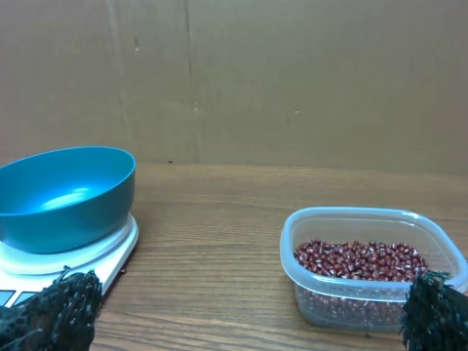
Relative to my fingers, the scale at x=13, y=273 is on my left.
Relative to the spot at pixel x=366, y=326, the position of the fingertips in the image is higher.
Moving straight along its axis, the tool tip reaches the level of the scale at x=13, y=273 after 175 mm.
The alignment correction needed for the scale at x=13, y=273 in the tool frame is 250 mm left and 154 mm down.
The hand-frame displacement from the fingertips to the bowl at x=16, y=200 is 294 mm left, 116 mm down and 260 mm forward.
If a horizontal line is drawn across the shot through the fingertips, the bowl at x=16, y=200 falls above it.
